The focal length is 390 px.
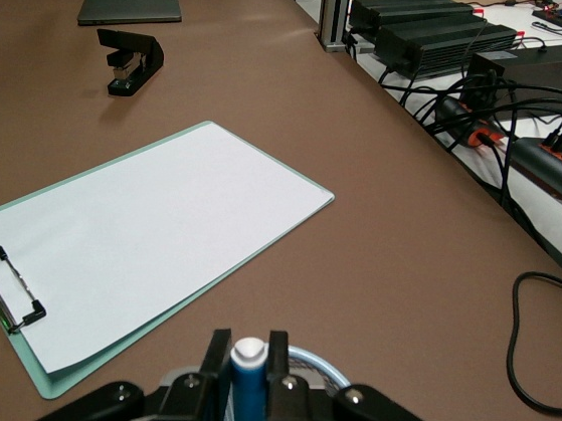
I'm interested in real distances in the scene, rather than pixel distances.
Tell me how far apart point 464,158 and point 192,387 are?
19.36 inches

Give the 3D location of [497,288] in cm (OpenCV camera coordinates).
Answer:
(18.8, 6.8, 33.7)

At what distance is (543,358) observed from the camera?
0.29 metres

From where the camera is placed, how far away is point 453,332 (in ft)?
0.99

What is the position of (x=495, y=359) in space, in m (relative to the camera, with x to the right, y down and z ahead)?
(0.159, 0.111, 0.286)

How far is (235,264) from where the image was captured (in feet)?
1.12

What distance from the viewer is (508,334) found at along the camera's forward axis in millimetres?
303

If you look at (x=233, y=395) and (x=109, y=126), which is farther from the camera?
(x=109, y=126)

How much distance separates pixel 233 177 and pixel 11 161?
25.8 centimetres

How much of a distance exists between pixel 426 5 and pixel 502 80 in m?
0.44

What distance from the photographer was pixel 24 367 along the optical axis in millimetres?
264

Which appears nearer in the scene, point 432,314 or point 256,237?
point 432,314

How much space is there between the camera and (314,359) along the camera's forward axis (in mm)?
176

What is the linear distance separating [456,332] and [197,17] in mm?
849

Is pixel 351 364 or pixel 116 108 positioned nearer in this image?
pixel 351 364

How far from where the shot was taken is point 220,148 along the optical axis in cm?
47.8

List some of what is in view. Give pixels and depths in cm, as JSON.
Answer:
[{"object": "marker", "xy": [247, 379], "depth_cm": 14.1}]

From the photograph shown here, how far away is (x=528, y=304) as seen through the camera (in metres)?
0.33
